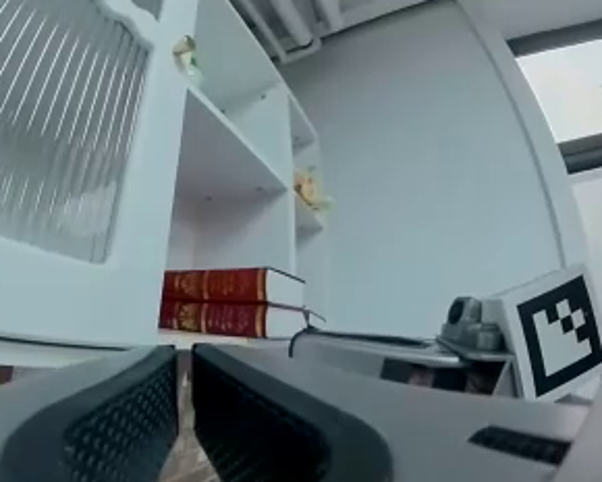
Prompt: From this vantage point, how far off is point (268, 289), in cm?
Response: 45.6 cm

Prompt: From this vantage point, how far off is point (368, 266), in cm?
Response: 118.4 cm

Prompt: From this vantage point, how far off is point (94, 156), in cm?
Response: 20.4 cm

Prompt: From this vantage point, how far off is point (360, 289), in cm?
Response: 117.1 cm

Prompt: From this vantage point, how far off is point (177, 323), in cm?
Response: 48.7 cm

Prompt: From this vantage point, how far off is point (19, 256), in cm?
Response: 13.9 cm

